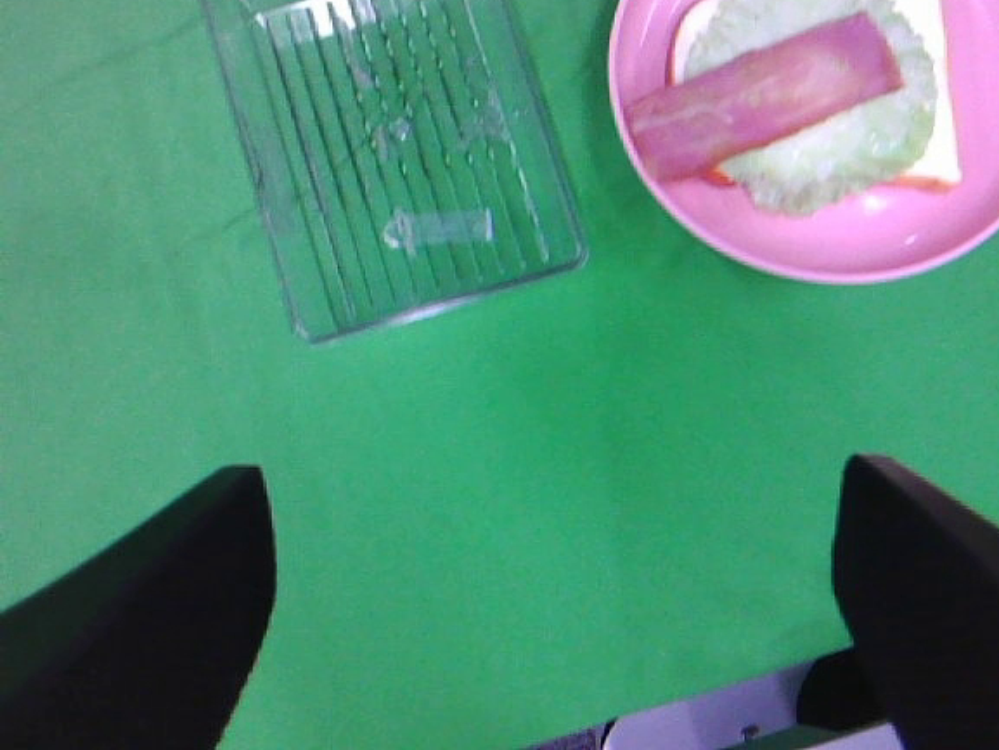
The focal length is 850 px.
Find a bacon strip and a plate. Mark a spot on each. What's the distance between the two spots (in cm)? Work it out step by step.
Bacon strip: pixel (783, 87), depth ≈ 40.0 cm
Plate: pixel (887, 231), depth ≈ 41.7 cm
Difference across the image ≈ 8.6 cm
Depth difference = 41.7 - 40.0 = 1.7 cm
Distance = sqrt(difference across the image^2 + depth difference^2) = sqrt(8.6^2 + 1.7^2) = 8.8 cm
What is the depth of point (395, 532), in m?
0.408
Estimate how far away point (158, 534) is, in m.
0.096
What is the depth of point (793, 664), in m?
0.402
